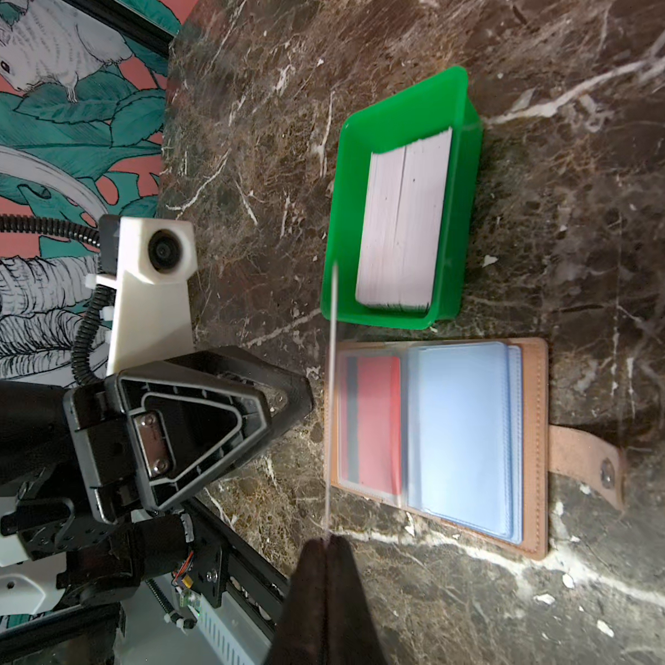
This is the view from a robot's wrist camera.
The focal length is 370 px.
I'd like to know the width of the green tray at x=431, y=107. Report lengths in cm.
Answer: Something like 9.3cm.
What distance separates the green tray at x=431, y=107 from the camera, in cm?
Answer: Roughly 21.8cm from the viewpoint.
